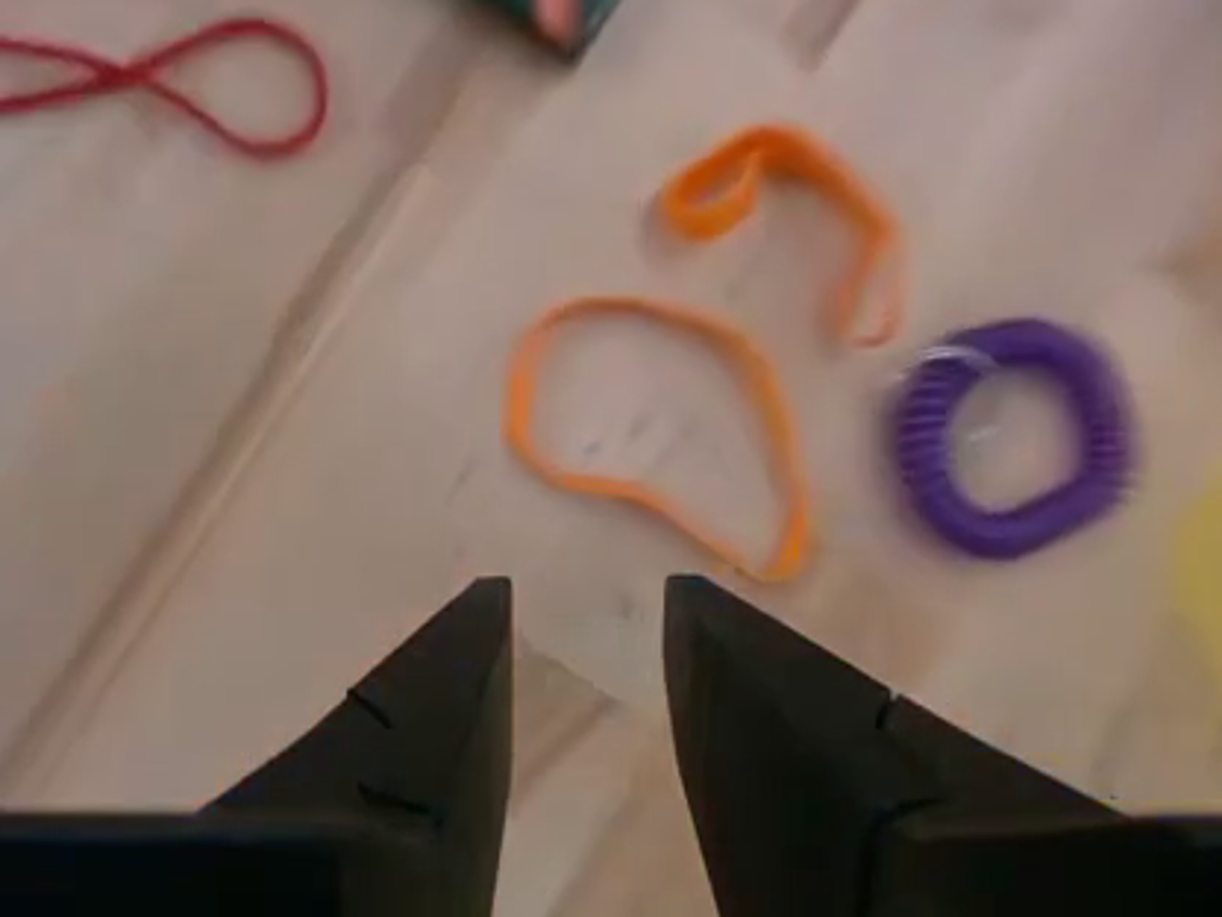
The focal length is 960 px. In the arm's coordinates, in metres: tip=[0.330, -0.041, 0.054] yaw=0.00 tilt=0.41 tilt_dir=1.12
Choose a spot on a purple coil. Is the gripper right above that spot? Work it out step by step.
Purple coil: pixel (1009, 436)
Spot straight below the gripper: (492, 551)
Offset right in the image ≈ 0.109 m
Offset up in the image ≈ 0.021 m
Image right, in the arm's axes = (cos(yaw), sin(yaw)) = (cos(0.00), sin(0.00)) = (1.000, 0.000)
Image up, in the arm's axes = (-sin(yaw), cos(yaw)) = (0.000, 1.000)
Move = offset right · image right + offset up · image up = 0.109 · (1.000, 0.000) + 0.021 · (0.000, 1.000) = (0.109, 0.021) m
Target = tip + move = (0.330, -0.041) + (0.109, 0.021) = (0.439, -0.020) m
Length of the move = √(0.109² + 0.021²) = 0.111 m
Lined up (within 0.02 m)? 0.111 ≥ 0.02, so no
